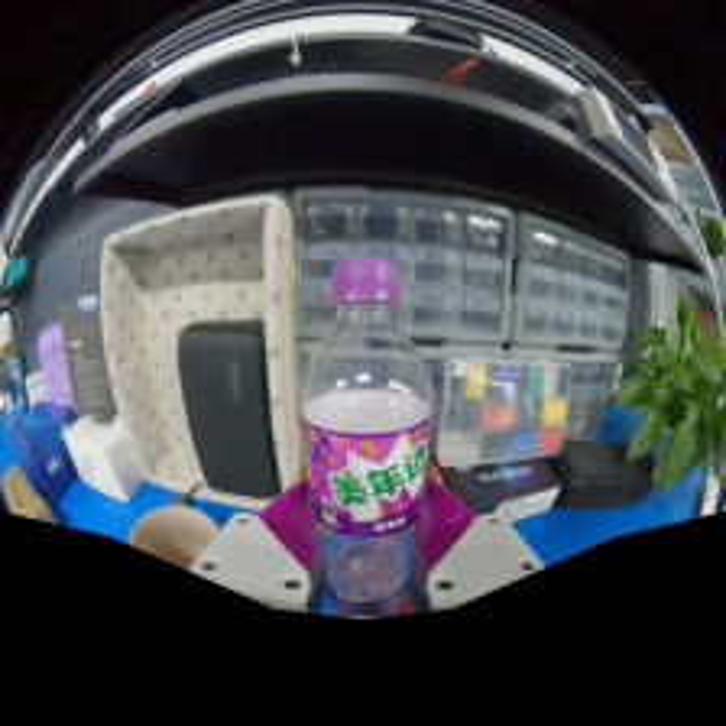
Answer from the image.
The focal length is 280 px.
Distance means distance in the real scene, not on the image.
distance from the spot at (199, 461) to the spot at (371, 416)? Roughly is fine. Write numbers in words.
twelve inches
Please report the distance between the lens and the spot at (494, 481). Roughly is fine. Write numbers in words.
twelve inches
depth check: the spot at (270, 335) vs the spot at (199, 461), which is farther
the spot at (199, 461)
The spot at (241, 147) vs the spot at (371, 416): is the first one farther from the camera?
yep
